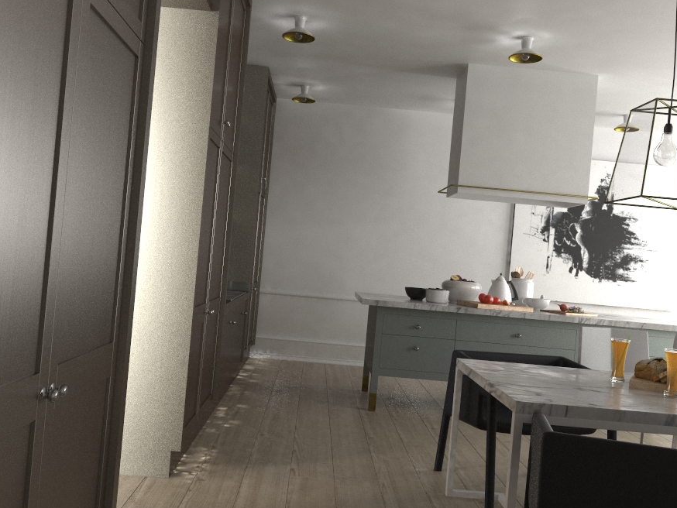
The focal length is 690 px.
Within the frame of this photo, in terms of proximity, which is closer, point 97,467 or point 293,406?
point 97,467

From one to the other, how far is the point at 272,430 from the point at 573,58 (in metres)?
2.99

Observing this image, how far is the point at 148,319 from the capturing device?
2815 mm

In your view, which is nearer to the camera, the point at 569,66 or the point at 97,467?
the point at 97,467

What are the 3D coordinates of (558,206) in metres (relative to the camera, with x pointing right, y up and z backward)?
(1.63, 0.35, -5.14)

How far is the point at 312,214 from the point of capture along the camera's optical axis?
6278 mm

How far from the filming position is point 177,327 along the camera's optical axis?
282 cm

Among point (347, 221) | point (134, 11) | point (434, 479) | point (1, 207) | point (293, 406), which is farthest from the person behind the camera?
point (347, 221)

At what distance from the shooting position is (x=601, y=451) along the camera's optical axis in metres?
1.62

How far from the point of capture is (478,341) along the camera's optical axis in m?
4.45

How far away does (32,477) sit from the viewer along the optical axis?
1314mm

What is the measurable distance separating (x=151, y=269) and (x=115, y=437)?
3.57 feet

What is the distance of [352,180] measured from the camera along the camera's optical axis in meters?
6.29

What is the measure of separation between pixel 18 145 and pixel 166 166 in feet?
5.54

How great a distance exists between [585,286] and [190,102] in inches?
182

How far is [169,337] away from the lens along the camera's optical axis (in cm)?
282

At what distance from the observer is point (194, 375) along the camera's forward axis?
3.17 metres

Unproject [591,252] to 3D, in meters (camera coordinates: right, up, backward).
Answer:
(2.31, 0.01, -6.32)

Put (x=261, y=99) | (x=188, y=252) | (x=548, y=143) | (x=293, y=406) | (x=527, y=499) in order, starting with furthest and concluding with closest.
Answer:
(x=261, y=99)
(x=548, y=143)
(x=293, y=406)
(x=188, y=252)
(x=527, y=499)

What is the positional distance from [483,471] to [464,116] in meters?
2.44

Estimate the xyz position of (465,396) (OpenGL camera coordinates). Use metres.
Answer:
(0.55, -0.62, -2.99)

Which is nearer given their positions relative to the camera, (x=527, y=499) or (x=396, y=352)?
(x=527, y=499)

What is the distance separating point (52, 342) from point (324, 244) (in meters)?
4.95
